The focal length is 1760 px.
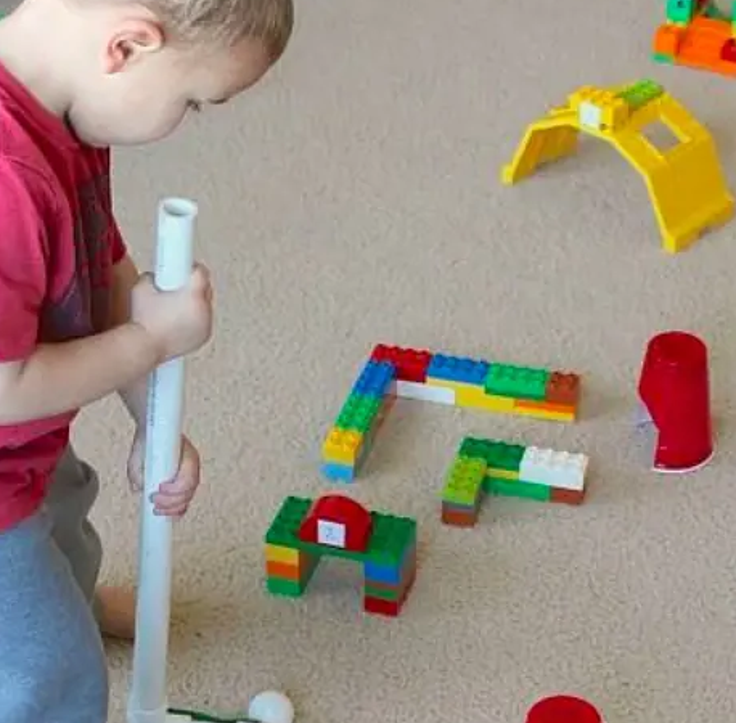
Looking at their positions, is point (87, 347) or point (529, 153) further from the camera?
point (529, 153)

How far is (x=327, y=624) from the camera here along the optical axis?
1454 millimetres

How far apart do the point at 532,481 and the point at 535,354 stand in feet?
0.74

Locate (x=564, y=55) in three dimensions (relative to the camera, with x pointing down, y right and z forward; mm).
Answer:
(-394, 253, 2262)

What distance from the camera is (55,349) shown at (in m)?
1.03

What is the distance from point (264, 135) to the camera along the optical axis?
2.08 m

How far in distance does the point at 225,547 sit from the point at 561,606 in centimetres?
29

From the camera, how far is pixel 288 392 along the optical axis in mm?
1688

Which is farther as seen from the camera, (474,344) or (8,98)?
(474,344)

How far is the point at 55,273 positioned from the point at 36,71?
12 cm

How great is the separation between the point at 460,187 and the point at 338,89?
0.89 ft

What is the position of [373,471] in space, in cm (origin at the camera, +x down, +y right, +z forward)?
(10, 1, 161)

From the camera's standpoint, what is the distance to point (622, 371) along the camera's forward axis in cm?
173

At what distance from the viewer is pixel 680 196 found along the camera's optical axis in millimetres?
1916

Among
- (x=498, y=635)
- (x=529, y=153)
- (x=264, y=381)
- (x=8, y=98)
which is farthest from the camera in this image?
(x=529, y=153)

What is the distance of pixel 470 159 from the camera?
2053 mm

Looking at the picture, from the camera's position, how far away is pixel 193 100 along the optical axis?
101cm

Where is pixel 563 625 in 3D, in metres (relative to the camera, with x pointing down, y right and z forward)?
(0.22, 0.16, 1.45)

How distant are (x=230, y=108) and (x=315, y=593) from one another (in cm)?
83

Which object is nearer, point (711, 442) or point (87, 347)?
point (87, 347)

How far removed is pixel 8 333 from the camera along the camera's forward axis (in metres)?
0.96

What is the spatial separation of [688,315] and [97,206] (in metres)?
0.89

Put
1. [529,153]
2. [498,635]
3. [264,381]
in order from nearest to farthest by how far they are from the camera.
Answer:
[498,635] → [264,381] → [529,153]
